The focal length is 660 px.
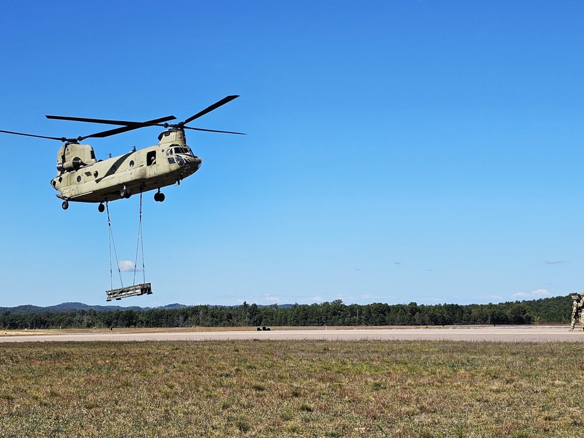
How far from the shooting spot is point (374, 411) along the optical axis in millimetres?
16080

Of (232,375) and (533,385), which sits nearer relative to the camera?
(533,385)

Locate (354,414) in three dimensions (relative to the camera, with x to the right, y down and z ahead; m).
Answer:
(1.51, 4.69, 15.81)

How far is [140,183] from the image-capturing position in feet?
121

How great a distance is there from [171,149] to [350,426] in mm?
23941

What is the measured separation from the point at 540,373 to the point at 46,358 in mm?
21871

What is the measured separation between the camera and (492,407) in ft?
53.6

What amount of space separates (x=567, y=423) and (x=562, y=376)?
7.48 metres

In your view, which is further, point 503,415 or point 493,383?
point 493,383

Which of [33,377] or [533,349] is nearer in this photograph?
[33,377]

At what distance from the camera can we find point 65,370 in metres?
25.9

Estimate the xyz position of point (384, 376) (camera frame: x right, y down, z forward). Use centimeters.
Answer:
(311, 534, 2227)

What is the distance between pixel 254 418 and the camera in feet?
51.1

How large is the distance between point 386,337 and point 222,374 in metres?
24.8

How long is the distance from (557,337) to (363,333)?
18694mm

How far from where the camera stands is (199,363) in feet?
92.1

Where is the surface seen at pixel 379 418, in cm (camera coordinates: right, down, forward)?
(203, 463, 1529)

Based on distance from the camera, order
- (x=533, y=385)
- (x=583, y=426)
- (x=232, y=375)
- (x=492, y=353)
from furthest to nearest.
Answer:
(x=492, y=353) → (x=232, y=375) → (x=533, y=385) → (x=583, y=426)

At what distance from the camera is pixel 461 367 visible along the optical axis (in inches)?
957

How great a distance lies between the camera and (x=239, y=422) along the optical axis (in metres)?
15.1

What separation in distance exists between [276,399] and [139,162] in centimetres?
2173

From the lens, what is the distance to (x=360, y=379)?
21687 mm

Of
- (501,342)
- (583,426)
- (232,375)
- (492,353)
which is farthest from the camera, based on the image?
(501,342)
